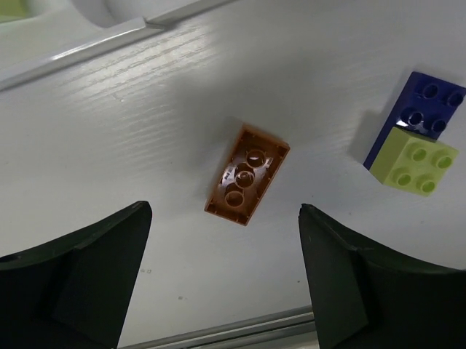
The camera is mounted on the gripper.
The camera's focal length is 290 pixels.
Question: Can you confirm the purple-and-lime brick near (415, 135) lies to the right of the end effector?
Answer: yes

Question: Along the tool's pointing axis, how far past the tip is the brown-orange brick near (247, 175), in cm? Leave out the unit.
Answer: 4

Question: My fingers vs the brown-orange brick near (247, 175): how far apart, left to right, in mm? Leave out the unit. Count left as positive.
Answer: -15

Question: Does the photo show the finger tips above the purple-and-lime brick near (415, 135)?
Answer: no

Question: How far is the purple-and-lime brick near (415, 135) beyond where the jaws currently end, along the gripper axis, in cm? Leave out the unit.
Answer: 4

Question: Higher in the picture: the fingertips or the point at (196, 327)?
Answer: the fingertips

